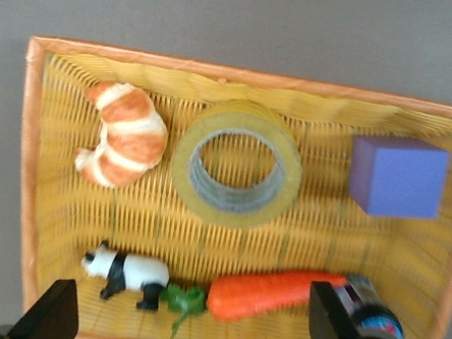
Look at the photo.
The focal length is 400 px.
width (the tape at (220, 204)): 11.1cm
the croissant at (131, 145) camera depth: 34.6cm
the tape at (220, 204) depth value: 36.6cm
